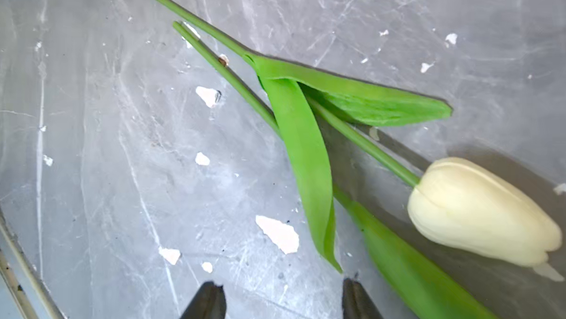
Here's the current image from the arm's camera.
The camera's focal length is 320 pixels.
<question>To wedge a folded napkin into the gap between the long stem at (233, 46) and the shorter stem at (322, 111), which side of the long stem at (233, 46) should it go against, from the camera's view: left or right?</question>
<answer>right</answer>
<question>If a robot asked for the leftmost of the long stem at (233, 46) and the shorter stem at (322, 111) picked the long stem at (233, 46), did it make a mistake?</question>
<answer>no</answer>
